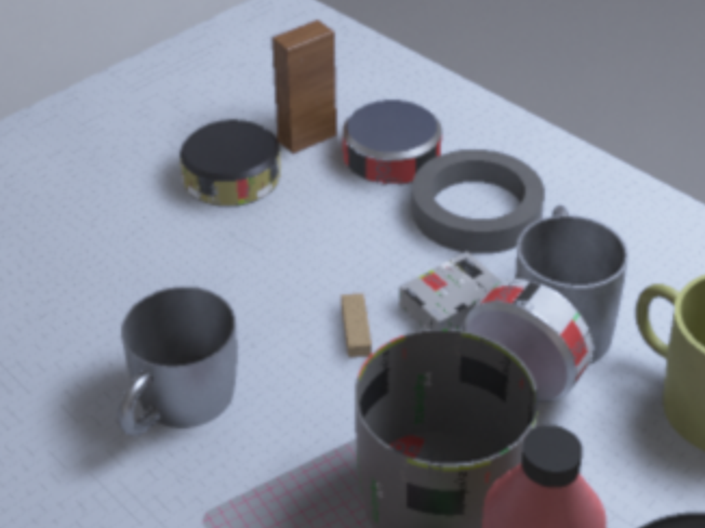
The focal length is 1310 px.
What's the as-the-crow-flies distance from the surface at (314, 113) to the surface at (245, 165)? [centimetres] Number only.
9.2
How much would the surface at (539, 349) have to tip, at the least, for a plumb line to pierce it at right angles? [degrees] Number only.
90
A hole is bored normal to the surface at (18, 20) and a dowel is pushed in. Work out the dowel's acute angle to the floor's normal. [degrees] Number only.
90
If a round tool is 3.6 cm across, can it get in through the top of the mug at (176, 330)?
yes
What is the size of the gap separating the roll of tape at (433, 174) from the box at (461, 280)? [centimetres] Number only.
2.0
